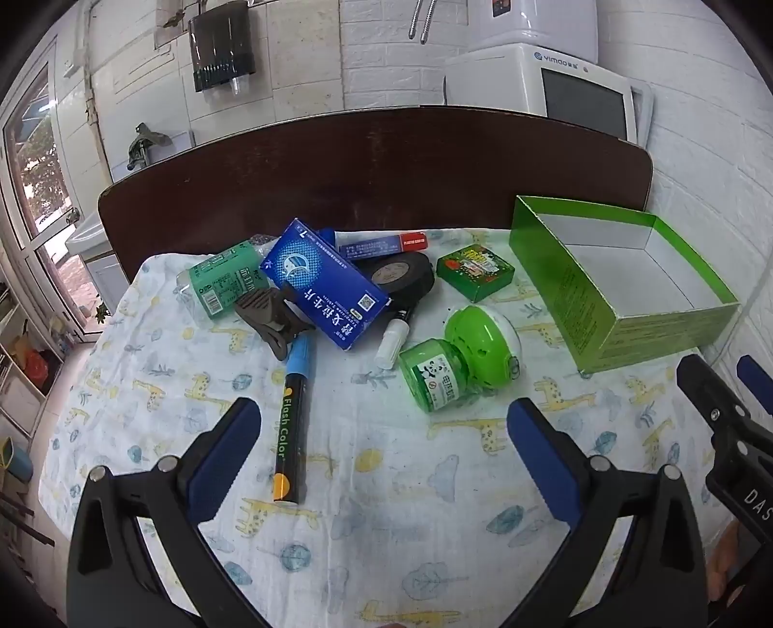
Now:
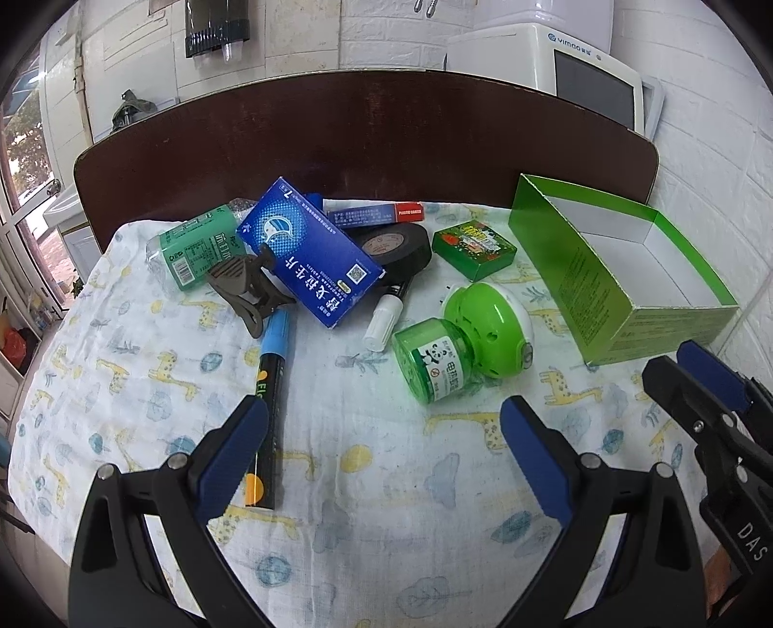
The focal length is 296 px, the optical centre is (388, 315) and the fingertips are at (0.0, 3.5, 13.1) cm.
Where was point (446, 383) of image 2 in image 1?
[443, 394]
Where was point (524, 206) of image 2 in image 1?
[522, 226]
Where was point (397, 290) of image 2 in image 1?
[404, 314]
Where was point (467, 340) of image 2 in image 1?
[462, 357]
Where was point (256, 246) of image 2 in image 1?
[278, 280]
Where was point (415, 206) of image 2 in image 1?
[419, 236]
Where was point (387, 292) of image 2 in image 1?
[395, 317]
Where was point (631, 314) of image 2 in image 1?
[615, 324]
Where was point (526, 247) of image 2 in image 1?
[525, 265]
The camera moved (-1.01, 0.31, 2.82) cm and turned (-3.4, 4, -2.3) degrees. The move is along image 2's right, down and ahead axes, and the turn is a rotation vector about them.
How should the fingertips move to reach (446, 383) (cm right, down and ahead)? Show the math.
In image 1: (443, 394)
Lens distortion: small
Corrected for the turn = (443, 394) rotated by (3.4, -4, 2.3) degrees = (418, 376)
Shift in x = 418 - 446 = -28 px
Pixels from centre = 418 - 388 = 30 px
Depth = (focal length * move right - pixels from centre * move ahead) / shift = (296 * (-1.01) - 30 * 2.82) / (-28) = (-298.96 - 84.6) / (-28) = -383.56 / (-28) = 13.7 cm
Right of the camera: about 2.8 cm
Down from the camera: about 3.3 cm
Offset = (right, down, depth) - fingertips = (2.8, 3.3, 13.7) - (0.0, 3.5, 13.1) = (2.8, -0.2, 0.6) cm
Between the fingers? maybe
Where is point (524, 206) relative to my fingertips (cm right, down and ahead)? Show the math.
In image 1: (522, 226)
Lens distortion: too large to triangulate
Estimated depth: about 27.0 cm
Right of the camera: about 14.2 cm
Down from the camera: about -11.3 cm
Offset = (right, down, depth) - fingertips = (14.2, -11.3, 27.0) - (0.0, 3.5, 13.1) = (14.2, -14.8, 13.9) cm
Between the fingers? no
